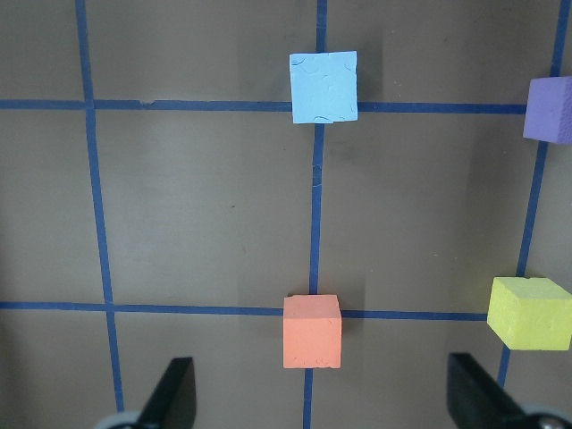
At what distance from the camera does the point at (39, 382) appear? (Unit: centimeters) Approx. 53.7 centimeters.
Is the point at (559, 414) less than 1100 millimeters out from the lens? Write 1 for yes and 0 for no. 1
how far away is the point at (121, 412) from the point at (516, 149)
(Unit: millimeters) Approx. 575 millimeters.
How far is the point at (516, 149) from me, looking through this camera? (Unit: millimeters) Approx. 439 millimeters.
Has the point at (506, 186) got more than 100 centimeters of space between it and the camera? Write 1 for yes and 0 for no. 0
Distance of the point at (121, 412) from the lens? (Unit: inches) Approx. 21.4 inches.
